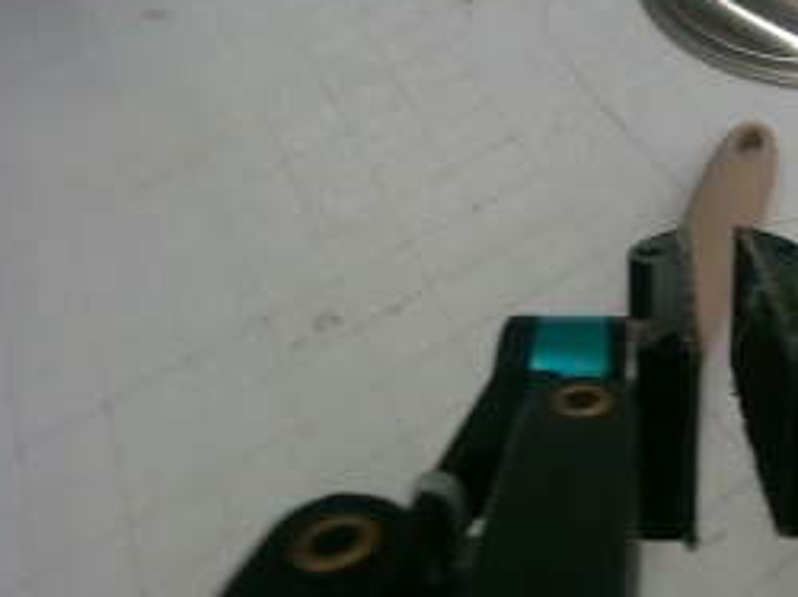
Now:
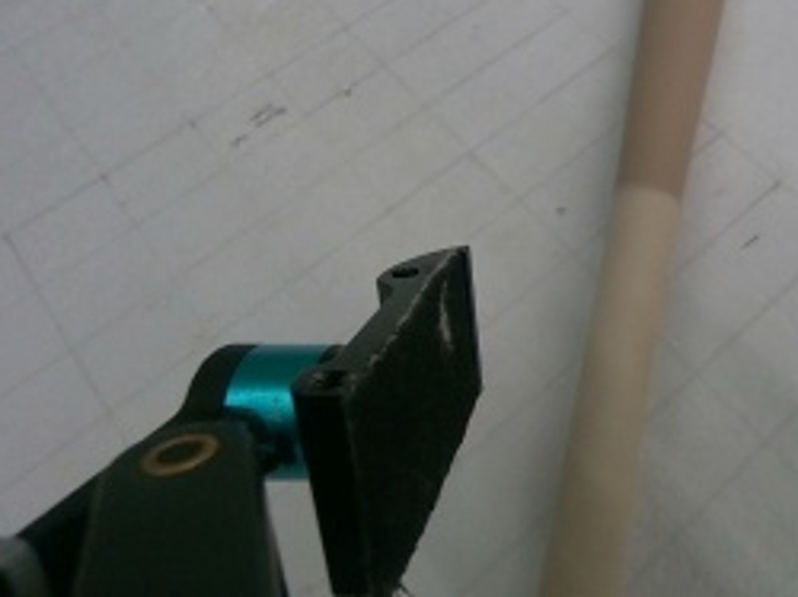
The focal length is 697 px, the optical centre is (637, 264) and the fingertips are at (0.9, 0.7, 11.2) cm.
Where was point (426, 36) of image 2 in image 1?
[472, 263]
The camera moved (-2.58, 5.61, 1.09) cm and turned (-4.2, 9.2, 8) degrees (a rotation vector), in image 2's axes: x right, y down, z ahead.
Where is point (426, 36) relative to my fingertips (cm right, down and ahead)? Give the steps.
Same point in image 1: (472, 263)
Lens distortion: small
With the camera's turn undone = (472, 263) rotated by (4.2, -9.2, -8) degrees = (346, 243)
Parallax in y = 243 − 36 = 207 px
Pixels from centre = 243 − 264 = -21 px
Depth = (focal length × move down − pixels from centre × move ahead) ÷ parallax = (697 × 5.61 − (-21) × 1.09) ÷ 207 = (3910.17 − (-22.89)) ÷ 207 = 3933.06 ÷ 207 = 19.0 cm
Right of the camera = (x − centre x) × depth ÷ focal length = (426 − 637) × 19.0 ÷ 697 = -5.8 cm
Down from the camera = (y − centre y) × depth ÷ focal length = (36 − 264) × 19.0 ÷ 697 = -6.2 cm
Offset = (right, down, depth) − fingertips = (-5.8, -6.2, 19.0) − (0.9, 0.7, 11.2) = (-6.7, -6.9, 7.8) cm
Between the fingers? no
